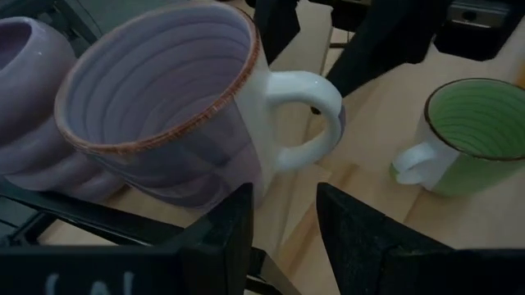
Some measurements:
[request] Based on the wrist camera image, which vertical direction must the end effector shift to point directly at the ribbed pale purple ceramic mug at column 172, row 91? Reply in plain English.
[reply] In the wrist camera frame, the gripper points at the ribbed pale purple ceramic mug at column 172, row 91 by going up.
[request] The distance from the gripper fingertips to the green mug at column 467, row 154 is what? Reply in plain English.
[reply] Distance from the fingertips to the green mug at column 467, row 154: 0.173 metres.
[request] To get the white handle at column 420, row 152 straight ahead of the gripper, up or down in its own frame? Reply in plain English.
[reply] In the gripper's frame, pointing straight at the white handle at column 420, row 152 requires the gripper to move down.
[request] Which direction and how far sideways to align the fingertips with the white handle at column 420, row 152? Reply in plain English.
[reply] With respect to the gripper tips, the lateral displacement of the white handle at column 420, row 152 is 0.124 metres right.
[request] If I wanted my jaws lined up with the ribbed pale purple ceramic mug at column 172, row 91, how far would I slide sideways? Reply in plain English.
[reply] The side-to-side move that centers the gripper on the ribbed pale purple ceramic mug at column 172, row 91 is 0.059 metres left.
